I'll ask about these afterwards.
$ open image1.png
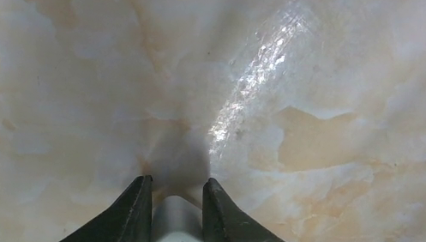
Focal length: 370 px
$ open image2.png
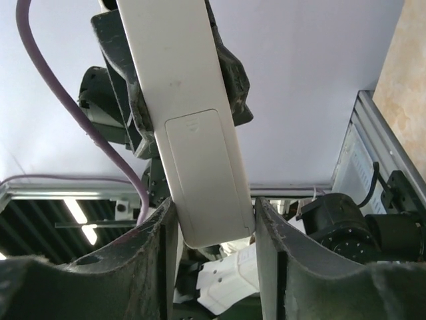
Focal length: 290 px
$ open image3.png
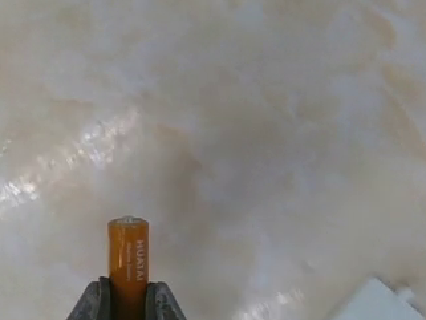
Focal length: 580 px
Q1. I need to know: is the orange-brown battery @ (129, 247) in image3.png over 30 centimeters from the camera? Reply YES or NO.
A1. NO.

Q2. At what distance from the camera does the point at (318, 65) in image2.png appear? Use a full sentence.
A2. In camera coordinates, the point at (318, 65) in image2.png has a depth of 54.2 centimeters.

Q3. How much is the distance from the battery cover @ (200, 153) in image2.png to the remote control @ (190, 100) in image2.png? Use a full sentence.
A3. Measured point to point, the battery cover @ (200, 153) in image2.png and the remote control @ (190, 100) in image2.png are 2.4 centimeters apart.

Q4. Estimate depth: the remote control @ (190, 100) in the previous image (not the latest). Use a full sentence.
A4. The remote control @ (190, 100) in the previous image (not the latest) appears at a camera distance of 12.5 centimeters.

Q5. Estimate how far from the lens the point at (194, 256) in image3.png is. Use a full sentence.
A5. The point at (194, 256) in image3.png sits 18.5 centimeters from the camera.

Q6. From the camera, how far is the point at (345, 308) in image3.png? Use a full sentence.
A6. The z-distance from the camera to the point at (345, 308) in image3.png is 18.9 centimeters.

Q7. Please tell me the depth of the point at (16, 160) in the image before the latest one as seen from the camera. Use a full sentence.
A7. The point at (16, 160) in the image before the latest one is at a depth of 78.2 centimeters.

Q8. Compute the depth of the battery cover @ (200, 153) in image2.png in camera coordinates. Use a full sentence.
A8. Along the camera's viewing axis, the battery cover @ (200, 153) in image2.png is 12.9 centimeters out.

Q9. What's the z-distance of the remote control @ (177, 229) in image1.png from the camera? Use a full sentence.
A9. The estimated depth of the remote control @ (177, 229) in image1.png from the camera is 13.3 centimeters.

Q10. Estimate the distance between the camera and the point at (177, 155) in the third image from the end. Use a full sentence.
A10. Along the camera's viewing axis, the point at (177, 155) in the third image from the end is 14.4 centimeters out.

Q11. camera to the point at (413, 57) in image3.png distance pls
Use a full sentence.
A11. The estimated depth of the point at (413, 57) in image3.png from the camera is 18.3 centimeters.

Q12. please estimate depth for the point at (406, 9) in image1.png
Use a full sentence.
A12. The picture puts the point at (406, 9) in image1.png at a depth of 13.2 centimeters.

